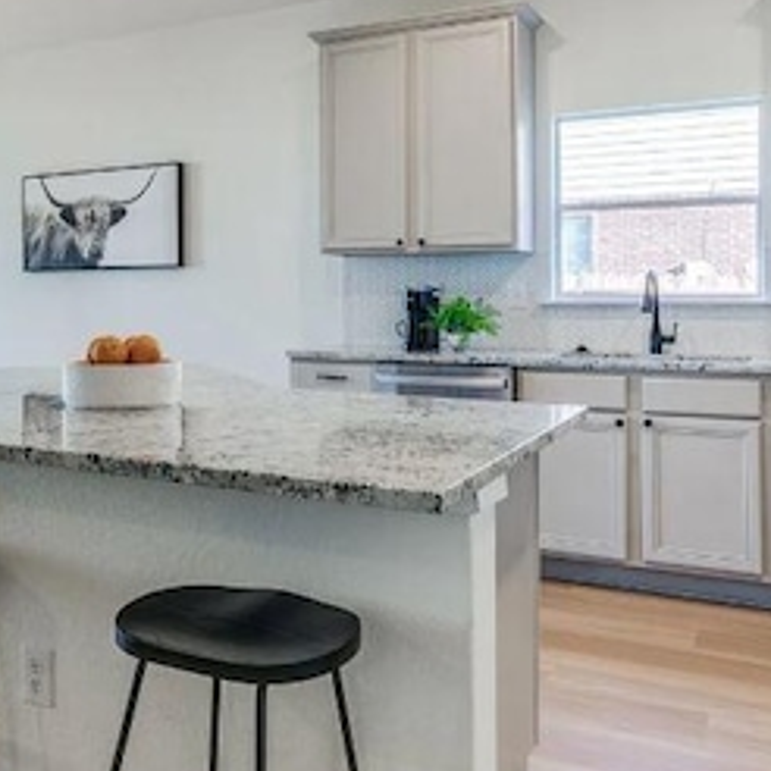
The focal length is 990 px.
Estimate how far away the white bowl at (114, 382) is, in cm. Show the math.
Opposite edges: (61, 384), (182, 384)
Physical size ≈ 28.2 cm
Size in the image = 182 − 61 = 121 px
Depth = focal length × physical size ÷ size in the image = 990 × 28.2 ÷ 121 = 230.7 cm
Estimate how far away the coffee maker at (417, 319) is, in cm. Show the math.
Opposite edges: (420, 287), (419, 353)
Physical size ≈ 31.1 cm
Size in the image = √((420 − 419)² + (353 − 287)²) = 66 px
Depth = focal length × physical size ÷ size in the image = 990 × 31.1 ÷ 66 = 466.5 cm
